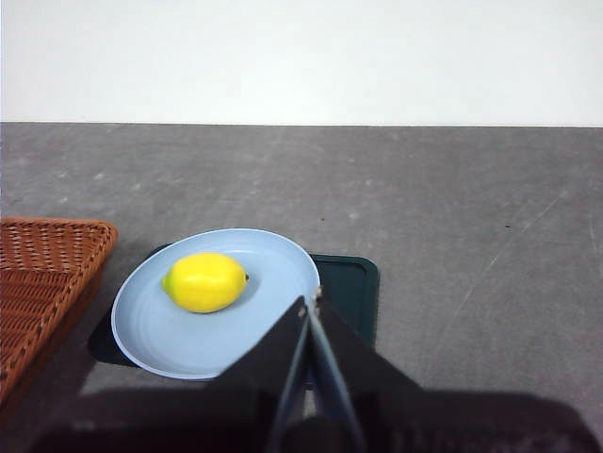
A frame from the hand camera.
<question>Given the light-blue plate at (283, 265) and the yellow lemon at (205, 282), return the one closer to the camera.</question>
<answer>The yellow lemon.</answer>
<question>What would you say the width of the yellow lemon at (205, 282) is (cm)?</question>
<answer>5.5 cm.</answer>
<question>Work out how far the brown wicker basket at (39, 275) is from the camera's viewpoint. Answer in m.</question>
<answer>0.474 m.</answer>
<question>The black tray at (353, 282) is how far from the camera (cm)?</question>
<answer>45.3 cm.</answer>
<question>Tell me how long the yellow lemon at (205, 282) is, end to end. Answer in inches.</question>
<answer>3.1 in.</answer>
